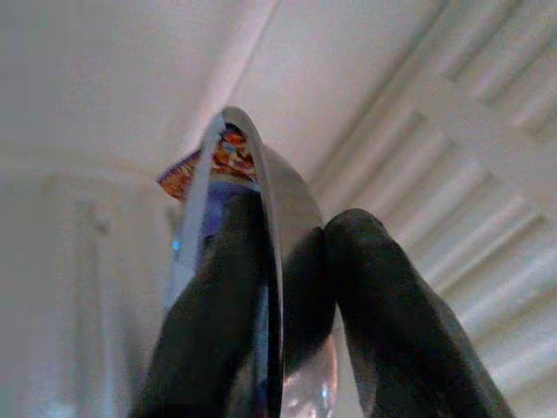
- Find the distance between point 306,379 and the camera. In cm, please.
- Somewhere near 7.0 cm.
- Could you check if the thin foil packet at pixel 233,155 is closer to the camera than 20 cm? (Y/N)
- Y
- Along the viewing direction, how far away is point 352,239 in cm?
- 7.5 cm, roughly.
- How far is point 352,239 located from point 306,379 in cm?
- About 3.0 cm, straight-line.
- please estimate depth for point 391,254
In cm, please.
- It's roughly 6.9 cm from the lens.
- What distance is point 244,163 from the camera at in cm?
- Estimated at 11.7 cm.
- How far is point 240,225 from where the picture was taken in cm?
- Looks like 7.6 cm.
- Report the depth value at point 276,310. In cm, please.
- The camera is 6.7 cm from point 276,310.
